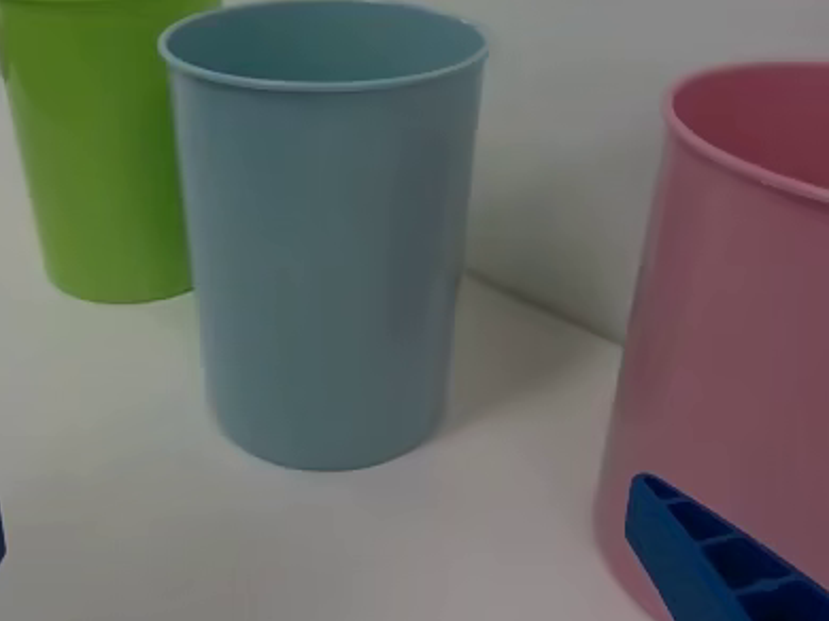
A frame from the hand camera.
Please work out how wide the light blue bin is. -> 140mm
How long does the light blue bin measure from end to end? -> 267mm
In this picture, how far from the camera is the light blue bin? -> 374mm
